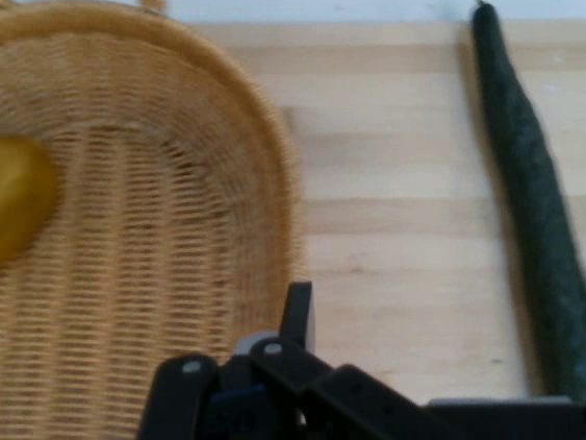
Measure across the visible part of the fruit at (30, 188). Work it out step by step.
True span ~ 6.6 cm
Endpoints: (30, 139), (30, 247)
Span in the image = 247 - 139 = 108 px
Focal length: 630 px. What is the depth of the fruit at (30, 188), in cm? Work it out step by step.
Distance from the camera = focal length * true span / span in the image = 630 * 6.6 / 108 = 38.5 cm
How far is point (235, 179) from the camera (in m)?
0.40
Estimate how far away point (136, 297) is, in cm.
38.0
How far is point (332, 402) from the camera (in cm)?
10.6
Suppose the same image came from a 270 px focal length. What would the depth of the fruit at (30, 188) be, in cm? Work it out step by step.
Distance from the camera = focal length * true span / span in the image = 270 * 6.6 / 108 = 16.5 cm
